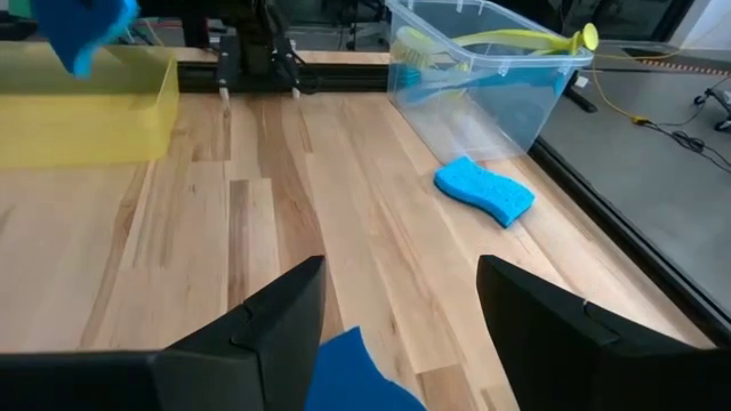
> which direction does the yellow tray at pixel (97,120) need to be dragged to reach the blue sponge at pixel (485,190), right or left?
Right
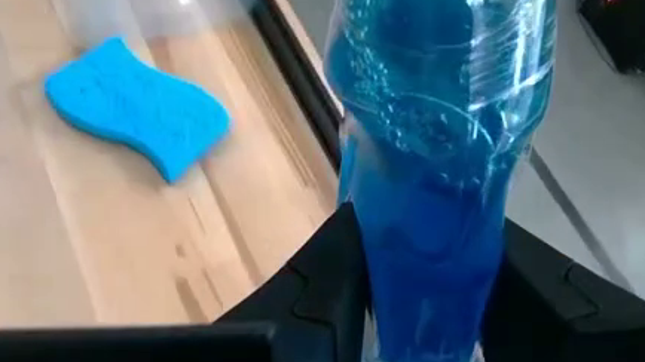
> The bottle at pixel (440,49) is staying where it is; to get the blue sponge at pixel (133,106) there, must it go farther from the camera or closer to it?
Closer
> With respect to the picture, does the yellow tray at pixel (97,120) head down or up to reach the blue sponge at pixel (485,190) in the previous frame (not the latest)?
Down
